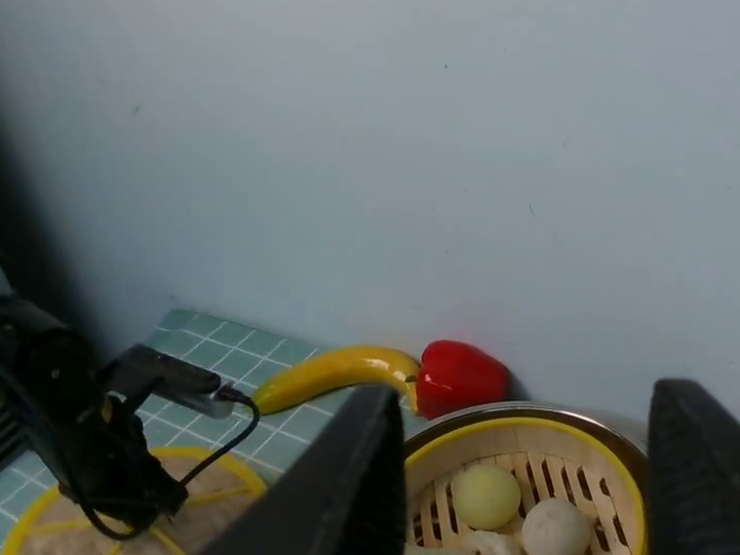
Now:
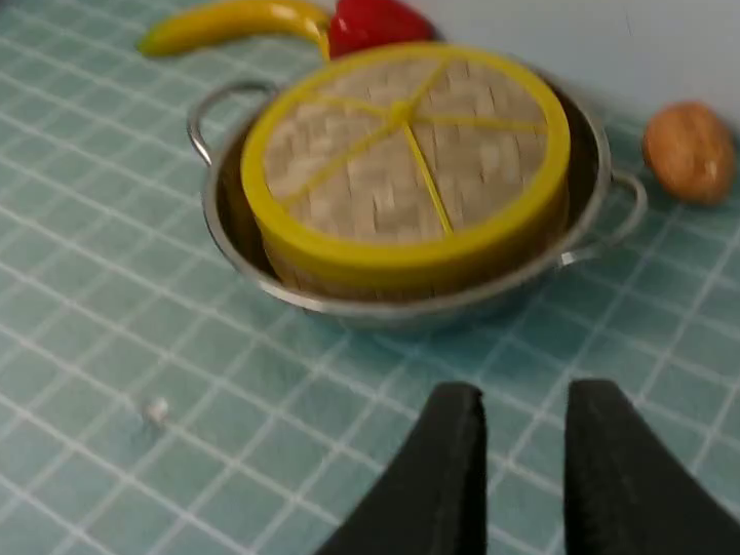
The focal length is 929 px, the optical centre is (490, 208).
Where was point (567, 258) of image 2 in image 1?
out of view
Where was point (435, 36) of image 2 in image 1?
[513, 384]
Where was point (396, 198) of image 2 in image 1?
out of view
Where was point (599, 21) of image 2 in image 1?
[663, 375]
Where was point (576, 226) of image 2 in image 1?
out of view
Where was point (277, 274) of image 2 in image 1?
out of view
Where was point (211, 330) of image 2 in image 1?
out of view
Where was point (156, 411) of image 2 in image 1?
out of view
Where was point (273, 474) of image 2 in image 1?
out of view
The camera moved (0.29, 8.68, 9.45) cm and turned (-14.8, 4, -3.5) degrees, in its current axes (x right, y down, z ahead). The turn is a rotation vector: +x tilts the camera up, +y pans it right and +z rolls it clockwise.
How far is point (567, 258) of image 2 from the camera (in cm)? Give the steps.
Same point in image 1: out of view, so can't triangulate
Depth by eye ≈ 57.6 cm
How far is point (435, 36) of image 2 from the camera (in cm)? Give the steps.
Same point in image 1: (513, 384)
Lens distortion: small
With the camera's turn undone = (513, 384) rotated by (14.8, -4, 3.5) degrees = (445, 141)
Parallax in y = 141 - 36 = 105 px
Pixels from centre = 141 - 208 = -67 px
Depth = (focal length * move down - pixels from centre * move ahead) / parallax = (929 * 8.68 - (-67) * 9.45) / 105 = (8063.72 - (-633.15)) / 105 = 8696.87 / 105 = 82.8 cm
